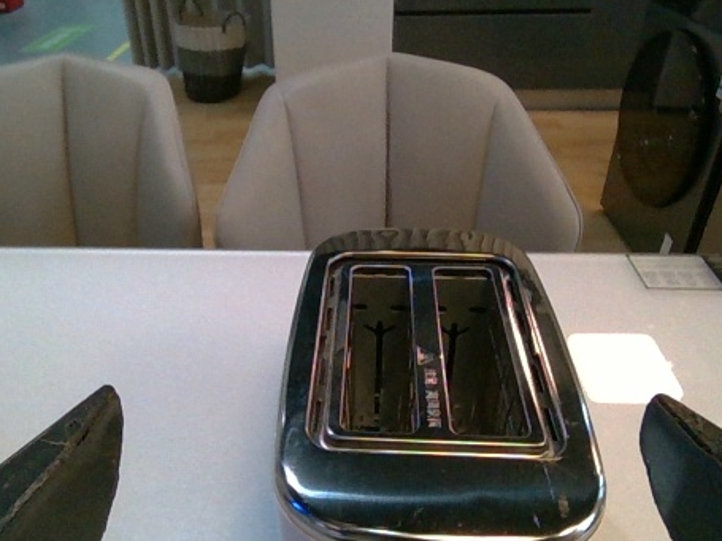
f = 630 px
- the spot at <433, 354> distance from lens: 34 centimeters.
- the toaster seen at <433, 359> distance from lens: 34 centimeters.
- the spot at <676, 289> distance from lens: 73 centimeters.
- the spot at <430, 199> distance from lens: 94 centimeters.
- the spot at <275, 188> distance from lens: 87 centimeters.
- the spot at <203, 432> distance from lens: 54 centimeters.
